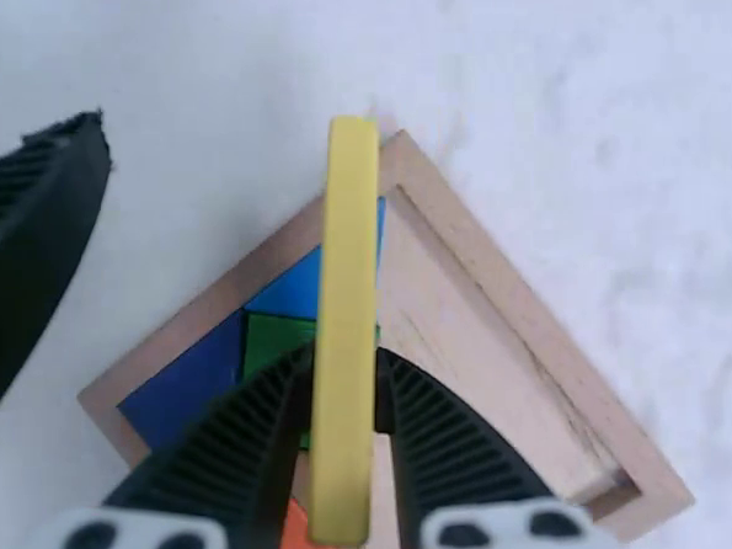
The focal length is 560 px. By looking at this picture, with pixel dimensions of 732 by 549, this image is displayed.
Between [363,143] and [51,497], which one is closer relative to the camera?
[363,143]

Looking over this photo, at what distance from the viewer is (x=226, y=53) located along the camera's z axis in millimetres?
154

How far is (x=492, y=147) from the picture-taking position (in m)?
0.15

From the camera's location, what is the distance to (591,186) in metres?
0.15

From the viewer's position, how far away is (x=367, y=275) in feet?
0.33

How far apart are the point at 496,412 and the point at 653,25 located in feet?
0.36

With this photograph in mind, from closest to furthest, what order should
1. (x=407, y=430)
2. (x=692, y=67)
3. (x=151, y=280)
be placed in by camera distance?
(x=407, y=430) → (x=692, y=67) → (x=151, y=280)

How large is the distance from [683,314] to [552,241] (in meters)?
0.04

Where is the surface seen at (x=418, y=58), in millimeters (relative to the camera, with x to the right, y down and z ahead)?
(14, -57, 148)

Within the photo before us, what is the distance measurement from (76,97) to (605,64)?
0.483 ft

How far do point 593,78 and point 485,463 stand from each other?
0.338 feet

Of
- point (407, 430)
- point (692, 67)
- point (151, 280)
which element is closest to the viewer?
point (407, 430)

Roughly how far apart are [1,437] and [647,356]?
0.21 m

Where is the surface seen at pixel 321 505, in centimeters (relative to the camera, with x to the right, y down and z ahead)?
(-0.7, 3.8, 9.4)

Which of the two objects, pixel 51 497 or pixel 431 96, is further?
pixel 51 497

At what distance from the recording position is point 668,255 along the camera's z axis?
0.489ft

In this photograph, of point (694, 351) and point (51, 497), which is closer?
point (694, 351)

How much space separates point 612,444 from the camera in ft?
0.52

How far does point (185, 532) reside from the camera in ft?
0.24

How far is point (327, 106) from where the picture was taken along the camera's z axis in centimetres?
15.3

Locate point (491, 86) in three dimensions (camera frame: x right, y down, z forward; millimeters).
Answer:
(33, -49, 147)

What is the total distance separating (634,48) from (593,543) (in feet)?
0.39

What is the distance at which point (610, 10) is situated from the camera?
0.460 feet
